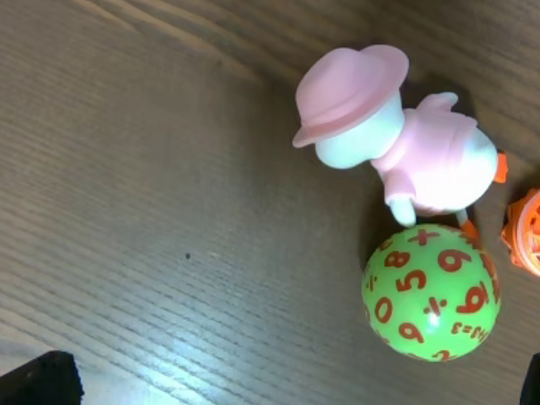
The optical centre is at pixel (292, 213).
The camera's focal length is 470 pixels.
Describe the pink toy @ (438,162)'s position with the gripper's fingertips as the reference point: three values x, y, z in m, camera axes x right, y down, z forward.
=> (0.070, -0.058, 0.127)
